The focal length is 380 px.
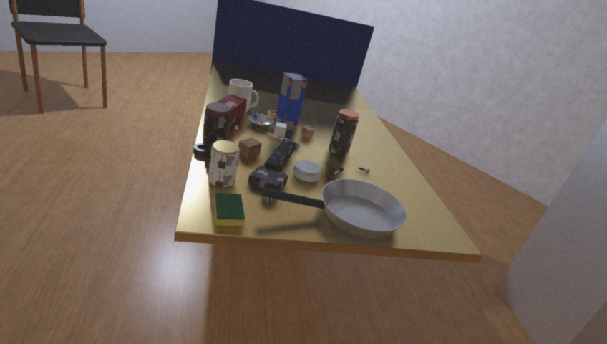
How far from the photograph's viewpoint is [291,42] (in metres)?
2.03

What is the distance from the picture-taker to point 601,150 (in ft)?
4.82

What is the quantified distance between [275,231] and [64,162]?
5.392 feet

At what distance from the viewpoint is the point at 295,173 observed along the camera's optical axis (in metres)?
1.17

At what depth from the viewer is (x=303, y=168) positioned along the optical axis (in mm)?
1161

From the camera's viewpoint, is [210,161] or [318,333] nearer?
[210,161]

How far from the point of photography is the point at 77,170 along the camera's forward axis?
2.00 meters

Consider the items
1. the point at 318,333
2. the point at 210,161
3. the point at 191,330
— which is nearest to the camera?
the point at 210,161

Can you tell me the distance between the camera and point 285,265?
1732 millimetres

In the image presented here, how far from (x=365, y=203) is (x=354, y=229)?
0.18 metres

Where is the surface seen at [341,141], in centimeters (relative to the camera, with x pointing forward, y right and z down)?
(133.7, 13.1, -10.6)

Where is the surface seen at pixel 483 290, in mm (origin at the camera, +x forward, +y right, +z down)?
(1881, 884, 582)

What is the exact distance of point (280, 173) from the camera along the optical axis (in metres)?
1.11

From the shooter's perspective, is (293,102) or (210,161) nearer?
(210,161)

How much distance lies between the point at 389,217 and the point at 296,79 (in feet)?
1.96

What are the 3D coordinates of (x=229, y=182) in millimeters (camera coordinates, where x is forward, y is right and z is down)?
(1037, -201, 28)

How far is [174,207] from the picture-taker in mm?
1911

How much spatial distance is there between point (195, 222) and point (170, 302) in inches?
27.51

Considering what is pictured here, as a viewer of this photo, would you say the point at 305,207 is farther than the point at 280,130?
No

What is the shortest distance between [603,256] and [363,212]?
3.339 feet

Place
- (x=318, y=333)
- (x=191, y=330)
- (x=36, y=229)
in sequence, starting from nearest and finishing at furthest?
(x=191, y=330), (x=318, y=333), (x=36, y=229)

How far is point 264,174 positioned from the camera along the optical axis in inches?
42.99

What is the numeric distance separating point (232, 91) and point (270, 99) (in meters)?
0.26
